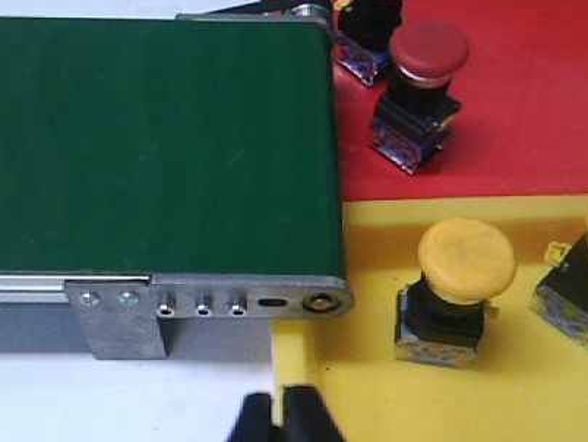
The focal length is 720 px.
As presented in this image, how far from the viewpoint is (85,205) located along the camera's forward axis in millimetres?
297

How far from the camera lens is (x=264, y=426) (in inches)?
3.83

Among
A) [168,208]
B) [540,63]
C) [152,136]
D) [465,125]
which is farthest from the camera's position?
[540,63]

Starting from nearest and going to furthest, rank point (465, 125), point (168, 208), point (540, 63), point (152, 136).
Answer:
1. point (168, 208)
2. point (152, 136)
3. point (465, 125)
4. point (540, 63)

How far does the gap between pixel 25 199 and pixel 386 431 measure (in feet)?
0.605

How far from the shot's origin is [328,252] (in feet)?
0.949

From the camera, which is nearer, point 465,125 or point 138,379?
point 138,379

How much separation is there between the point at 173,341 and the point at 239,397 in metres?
0.042

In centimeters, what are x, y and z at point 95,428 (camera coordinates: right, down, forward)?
(-8.8, 9.2, 31.5)

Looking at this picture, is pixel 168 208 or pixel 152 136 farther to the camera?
pixel 152 136

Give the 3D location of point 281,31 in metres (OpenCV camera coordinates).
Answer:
(-0.006, -0.094, 0.364)

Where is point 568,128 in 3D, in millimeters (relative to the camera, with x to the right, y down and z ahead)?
(161, -54, 433)

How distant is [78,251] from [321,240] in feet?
0.319

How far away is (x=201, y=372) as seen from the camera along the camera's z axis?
1.093ft

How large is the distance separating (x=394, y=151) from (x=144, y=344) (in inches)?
6.85

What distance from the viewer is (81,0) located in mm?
481

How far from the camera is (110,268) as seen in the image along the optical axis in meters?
0.281

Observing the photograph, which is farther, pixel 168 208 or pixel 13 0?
pixel 13 0

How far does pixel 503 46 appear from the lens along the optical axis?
0.471 metres

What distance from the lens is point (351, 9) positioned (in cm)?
42.1

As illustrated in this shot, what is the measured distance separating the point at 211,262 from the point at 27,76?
5.29 inches

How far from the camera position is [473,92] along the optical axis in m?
0.445

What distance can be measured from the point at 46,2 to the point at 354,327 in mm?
304
